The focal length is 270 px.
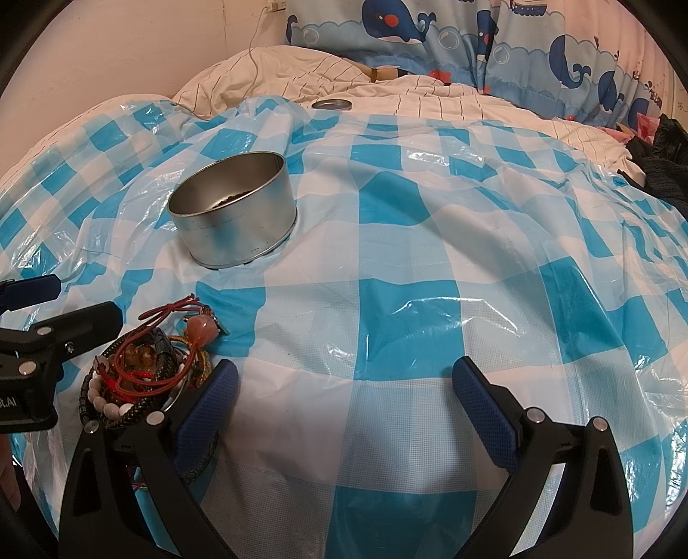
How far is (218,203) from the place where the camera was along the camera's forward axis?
0.221 meters

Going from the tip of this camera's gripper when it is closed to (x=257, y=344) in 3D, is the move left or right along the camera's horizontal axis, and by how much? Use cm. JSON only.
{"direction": "left", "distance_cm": 4.7}

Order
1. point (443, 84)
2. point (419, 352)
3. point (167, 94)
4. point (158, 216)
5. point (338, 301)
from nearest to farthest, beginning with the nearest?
point (419, 352)
point (338, 301)
point (158, 216)
point (167, 94)
point (443, 84)

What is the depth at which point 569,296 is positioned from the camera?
100mm

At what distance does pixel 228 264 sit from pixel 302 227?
0.207ft

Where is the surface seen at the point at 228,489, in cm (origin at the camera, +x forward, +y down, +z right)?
(7.6, 8.1, -4.7)

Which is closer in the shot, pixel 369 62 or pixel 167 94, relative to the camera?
pixel 167 94

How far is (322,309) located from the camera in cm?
14.5

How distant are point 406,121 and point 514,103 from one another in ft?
1.949

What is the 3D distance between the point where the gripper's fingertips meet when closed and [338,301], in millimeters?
34

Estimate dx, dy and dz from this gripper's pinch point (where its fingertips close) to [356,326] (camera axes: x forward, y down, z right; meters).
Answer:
(0.008, -0.017, 0.005)

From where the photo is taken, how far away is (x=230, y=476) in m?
0.080

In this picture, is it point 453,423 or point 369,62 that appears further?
point 369,62

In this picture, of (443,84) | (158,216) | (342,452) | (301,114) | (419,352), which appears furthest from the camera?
(443,84)

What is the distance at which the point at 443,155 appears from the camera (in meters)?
0.269

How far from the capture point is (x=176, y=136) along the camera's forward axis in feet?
1.224

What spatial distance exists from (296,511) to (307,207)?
20.8cm

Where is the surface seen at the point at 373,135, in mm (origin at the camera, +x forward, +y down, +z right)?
(366, -241, 44)

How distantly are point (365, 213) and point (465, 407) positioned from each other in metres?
0.149

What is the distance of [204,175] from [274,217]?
0.321 feet

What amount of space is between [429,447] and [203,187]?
253 mm

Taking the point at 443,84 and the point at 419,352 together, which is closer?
the point at 419,352

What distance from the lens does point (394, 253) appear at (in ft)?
0.531

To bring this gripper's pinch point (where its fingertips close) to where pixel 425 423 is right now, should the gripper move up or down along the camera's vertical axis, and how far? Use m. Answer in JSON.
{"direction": "down", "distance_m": 0.019}

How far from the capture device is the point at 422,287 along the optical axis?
0.144m

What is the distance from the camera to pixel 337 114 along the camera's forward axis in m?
0.450

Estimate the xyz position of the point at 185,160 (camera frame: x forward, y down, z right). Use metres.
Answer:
(0.238, -0.148, -0.185)
